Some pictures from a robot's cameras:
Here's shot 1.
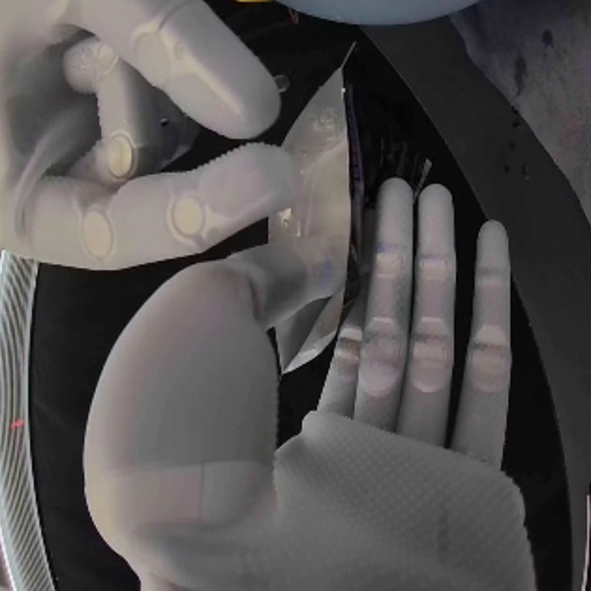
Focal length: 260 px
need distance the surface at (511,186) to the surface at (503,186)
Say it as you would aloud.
one centimetre
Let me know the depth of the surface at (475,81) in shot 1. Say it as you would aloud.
sixteen centimetres
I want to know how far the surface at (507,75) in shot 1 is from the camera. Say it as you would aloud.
twelve centimetres
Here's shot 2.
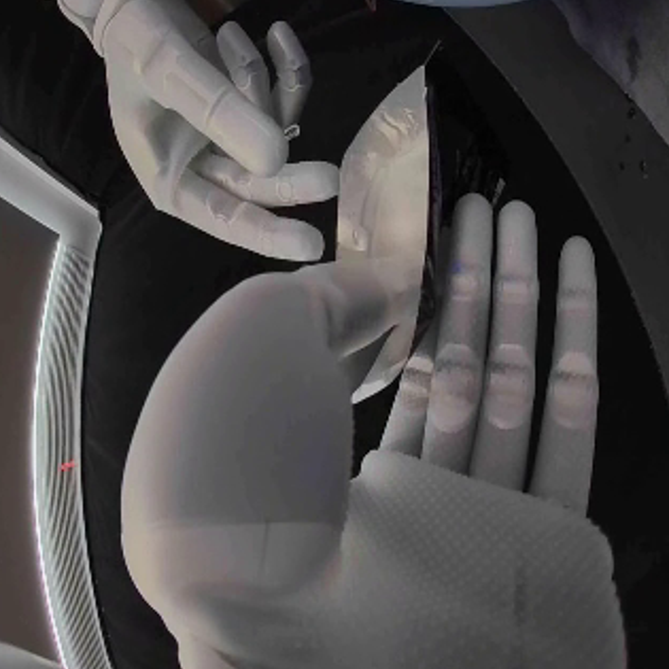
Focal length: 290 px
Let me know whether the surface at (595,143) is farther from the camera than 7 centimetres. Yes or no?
yes
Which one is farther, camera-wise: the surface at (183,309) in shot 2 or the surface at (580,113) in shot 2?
the surface at (183,309) in shot 2
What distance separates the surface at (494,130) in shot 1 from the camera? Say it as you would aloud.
seventeen centimetres
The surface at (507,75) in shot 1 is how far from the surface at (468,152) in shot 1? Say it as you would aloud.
nine centimetres
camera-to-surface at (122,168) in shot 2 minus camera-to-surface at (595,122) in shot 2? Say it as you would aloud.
ninety-three centimetres
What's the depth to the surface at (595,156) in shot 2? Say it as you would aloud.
fifteen centimetres
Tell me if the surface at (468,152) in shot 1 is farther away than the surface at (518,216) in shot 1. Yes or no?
yes
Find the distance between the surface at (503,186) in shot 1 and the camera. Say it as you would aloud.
eighteen centimetres
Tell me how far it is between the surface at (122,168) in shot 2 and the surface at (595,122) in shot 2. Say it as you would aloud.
one hundred sixty centimetres
